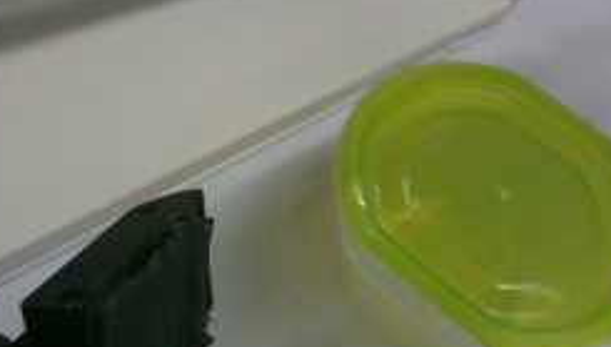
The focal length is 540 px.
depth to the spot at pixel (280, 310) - 18.9 cm
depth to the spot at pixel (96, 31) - 23.4 cm
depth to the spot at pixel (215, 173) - 21.8 cm
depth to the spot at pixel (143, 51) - 23.3 cm
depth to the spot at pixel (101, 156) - 19.9 cm
